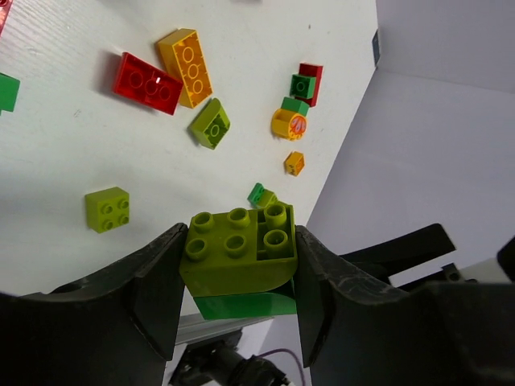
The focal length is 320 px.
A hand reaching in from which edge of the photo is more likely to knock the green brick seen at <106, 205>, right or left?
Answer: left
Was the camera aimed too far left to have the orange-yellow brick seen at <179, 48> centred?
Answer: no
